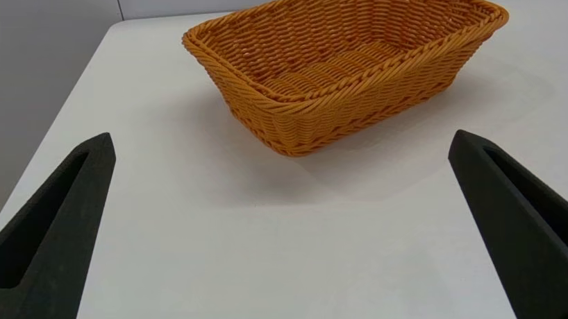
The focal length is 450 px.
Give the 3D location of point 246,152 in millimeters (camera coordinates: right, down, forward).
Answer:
(-38, -6, 438)

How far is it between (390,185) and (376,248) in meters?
0.073

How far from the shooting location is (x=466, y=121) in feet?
1.543

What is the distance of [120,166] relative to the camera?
426mm

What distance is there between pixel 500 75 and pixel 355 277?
338mm

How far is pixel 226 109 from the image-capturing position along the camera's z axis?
49.3cm

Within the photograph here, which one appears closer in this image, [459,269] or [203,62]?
[459,269]

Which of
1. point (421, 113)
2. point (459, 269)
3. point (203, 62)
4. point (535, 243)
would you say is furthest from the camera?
point (421, 113)

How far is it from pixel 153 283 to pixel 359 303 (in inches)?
5.89

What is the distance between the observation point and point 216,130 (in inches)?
18.36

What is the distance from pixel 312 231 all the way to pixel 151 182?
157 millimetres

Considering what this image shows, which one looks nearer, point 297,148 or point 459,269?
point 459,269

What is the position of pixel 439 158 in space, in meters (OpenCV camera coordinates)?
(0.144, -0.001, 0.428)

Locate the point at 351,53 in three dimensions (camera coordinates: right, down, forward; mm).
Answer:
(82, -131, 564)

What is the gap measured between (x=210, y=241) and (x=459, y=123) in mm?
281

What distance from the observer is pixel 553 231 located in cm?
8.7

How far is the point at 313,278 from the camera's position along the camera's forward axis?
12.95 inches

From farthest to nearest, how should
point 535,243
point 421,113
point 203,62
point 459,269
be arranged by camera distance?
point 421,113, point 203,62, point 459,269, point 535,243

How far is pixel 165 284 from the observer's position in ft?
1.070

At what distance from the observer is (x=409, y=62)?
39.3 cm

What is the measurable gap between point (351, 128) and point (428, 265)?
0.156 metres

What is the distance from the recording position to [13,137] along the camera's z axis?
800 mm
